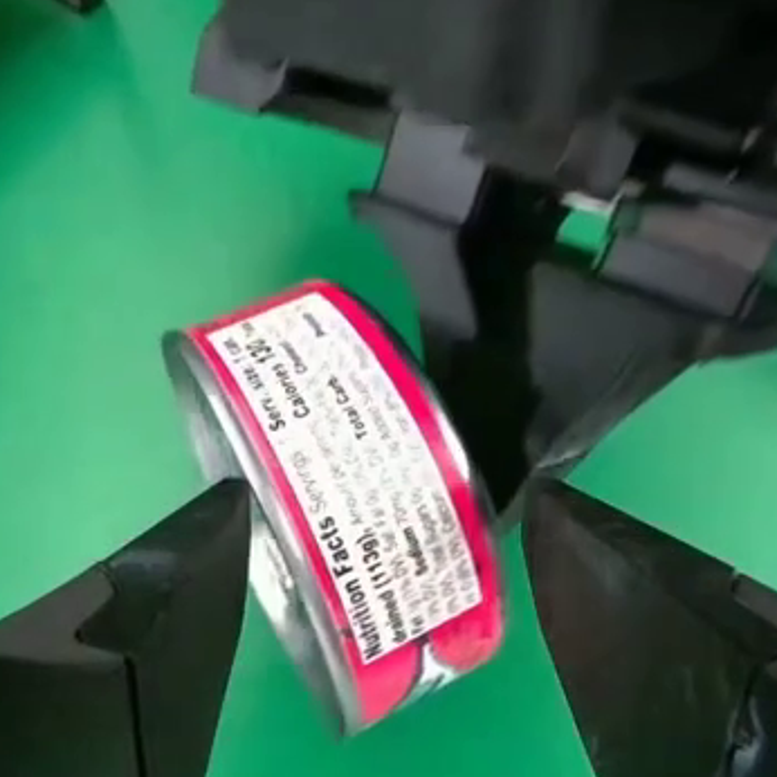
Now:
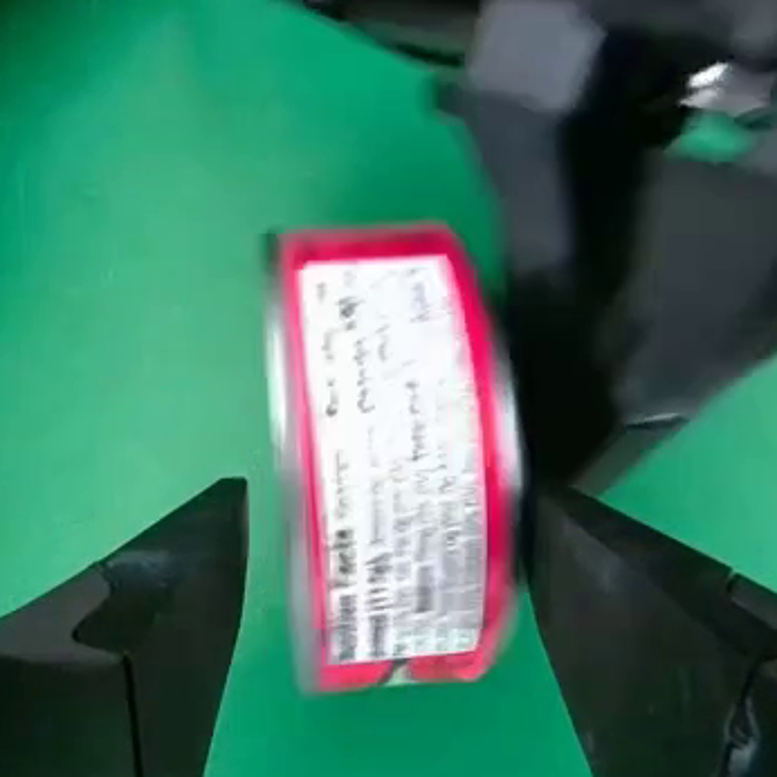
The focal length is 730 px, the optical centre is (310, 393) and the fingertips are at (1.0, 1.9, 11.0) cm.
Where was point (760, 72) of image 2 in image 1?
[608, 198]
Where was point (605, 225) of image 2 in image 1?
[499, 308]
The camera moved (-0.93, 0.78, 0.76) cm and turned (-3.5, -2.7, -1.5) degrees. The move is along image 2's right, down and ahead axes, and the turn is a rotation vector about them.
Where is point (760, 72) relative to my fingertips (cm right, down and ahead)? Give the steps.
In image 1: (608, 198)
Lens distortion: small
Without the rotation = (608, 198) rotated by (3.5, 2.7, 1.5) degrees = (661, 153)
Shift in x = 661 − 760 = -99 px
Pixels from centre = 661 − 310 = 351 px
Depth = (focal length × move right − pixels from centre × move ahead) / shift = (730 × (-0.93) − 351 × 0.76) / (-99) = (-678.9 − 266.76) / (-99) = -945.66 / (-99) = 9.6 cm
Right of the camera = (x − centre x) × depth / focal length = (760 − 310) × 9.6 / 730 = 5.9 cm
Down from the camera = (y − centre y) × depth / focal length = (72 − 393) × 9.6 / 730 = -4.2 cm
From the fingertips = (right, down, depth) − fingertips = (5.9, -4.2, 9.6) − (1.0, 1.9, 11.0) = (4.9, -6.1, -1.4) cm
Between the fingers? no
